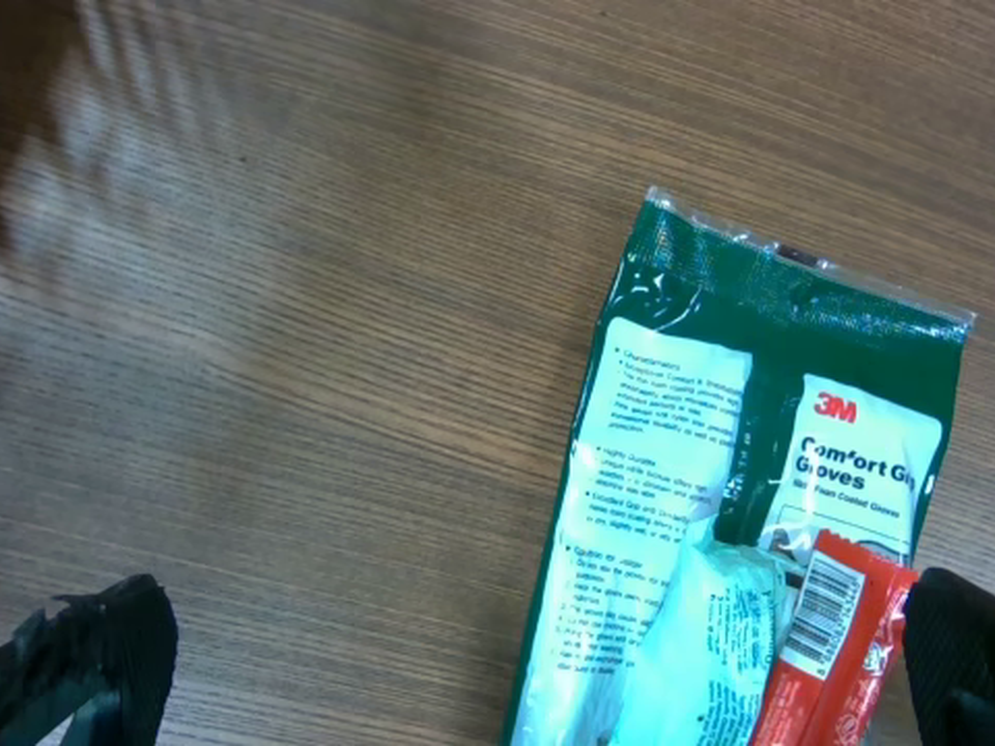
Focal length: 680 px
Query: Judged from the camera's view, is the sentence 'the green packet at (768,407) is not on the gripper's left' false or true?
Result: True
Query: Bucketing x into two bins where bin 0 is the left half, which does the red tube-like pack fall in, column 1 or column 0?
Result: Column 1
